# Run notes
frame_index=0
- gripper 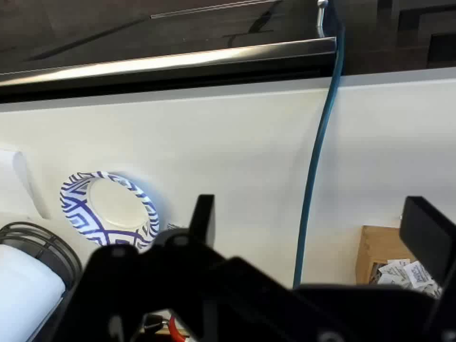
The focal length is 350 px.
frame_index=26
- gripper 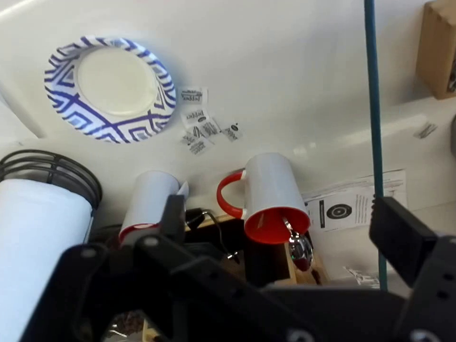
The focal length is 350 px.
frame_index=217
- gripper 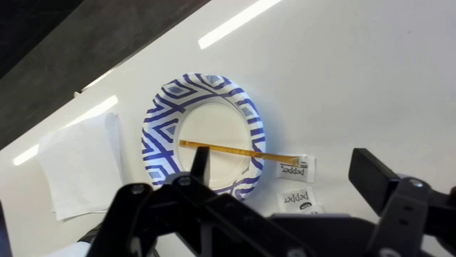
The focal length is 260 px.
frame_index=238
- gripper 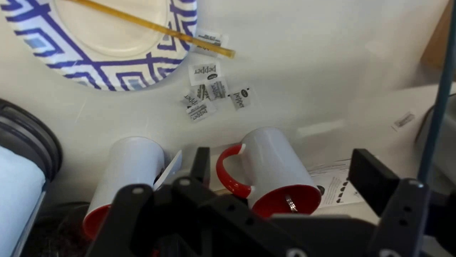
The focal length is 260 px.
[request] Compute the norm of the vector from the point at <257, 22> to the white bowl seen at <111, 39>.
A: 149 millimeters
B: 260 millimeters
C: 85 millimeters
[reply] A
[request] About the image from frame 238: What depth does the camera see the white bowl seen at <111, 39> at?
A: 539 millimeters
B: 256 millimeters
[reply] B
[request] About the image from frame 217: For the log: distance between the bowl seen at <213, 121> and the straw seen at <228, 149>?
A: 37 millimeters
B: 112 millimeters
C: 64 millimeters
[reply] A
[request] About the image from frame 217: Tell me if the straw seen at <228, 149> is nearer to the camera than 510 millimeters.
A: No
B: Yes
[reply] B
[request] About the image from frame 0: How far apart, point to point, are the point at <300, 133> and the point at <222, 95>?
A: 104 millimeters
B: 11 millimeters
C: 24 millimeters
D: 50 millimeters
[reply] A
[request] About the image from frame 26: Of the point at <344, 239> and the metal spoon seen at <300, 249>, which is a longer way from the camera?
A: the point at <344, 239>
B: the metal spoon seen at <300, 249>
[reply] A
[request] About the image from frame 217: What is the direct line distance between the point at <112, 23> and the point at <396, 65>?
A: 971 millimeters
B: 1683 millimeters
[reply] B
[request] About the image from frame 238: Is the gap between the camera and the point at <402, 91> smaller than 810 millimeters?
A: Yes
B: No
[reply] A
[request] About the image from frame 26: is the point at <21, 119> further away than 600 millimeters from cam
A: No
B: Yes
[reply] A
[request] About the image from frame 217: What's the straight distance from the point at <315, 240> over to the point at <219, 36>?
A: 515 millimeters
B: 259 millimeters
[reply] B
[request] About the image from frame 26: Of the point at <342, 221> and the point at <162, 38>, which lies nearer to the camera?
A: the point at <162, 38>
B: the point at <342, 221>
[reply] A
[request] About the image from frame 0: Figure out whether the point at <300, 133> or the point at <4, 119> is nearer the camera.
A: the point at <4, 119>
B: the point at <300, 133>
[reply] B
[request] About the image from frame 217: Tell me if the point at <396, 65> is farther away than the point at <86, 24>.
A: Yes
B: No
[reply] B
